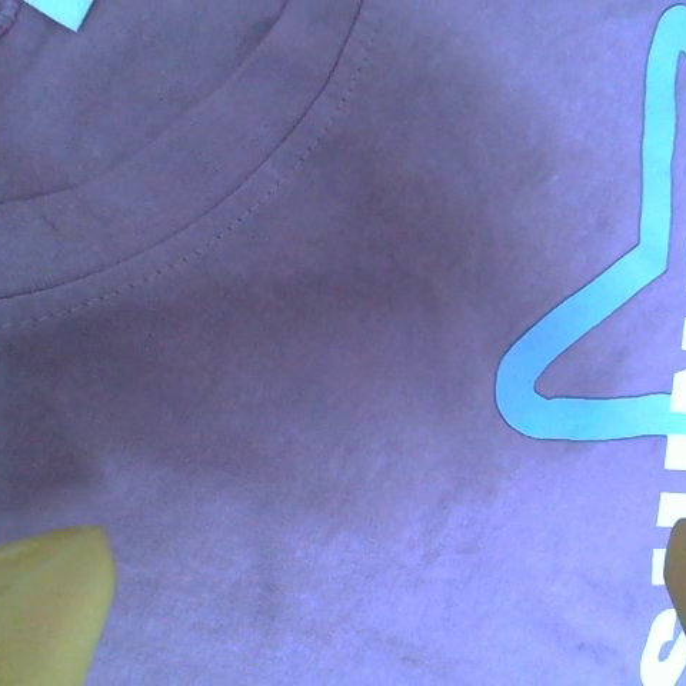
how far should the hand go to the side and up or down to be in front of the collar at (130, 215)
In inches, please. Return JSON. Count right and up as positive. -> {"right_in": -2.1, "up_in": 1.8}
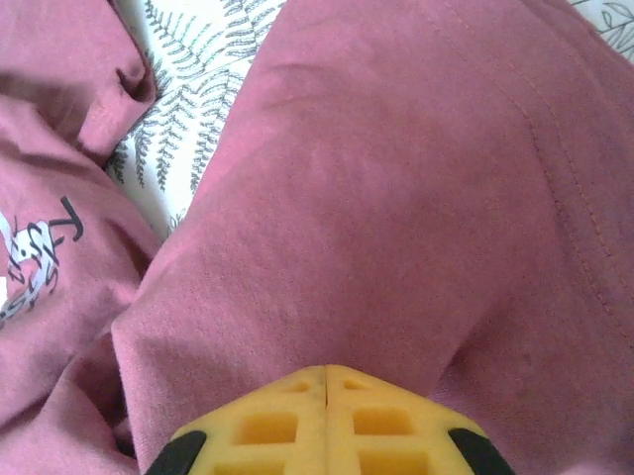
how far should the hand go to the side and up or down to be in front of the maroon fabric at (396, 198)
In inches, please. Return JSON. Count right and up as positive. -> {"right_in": 0.8, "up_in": 1.4}
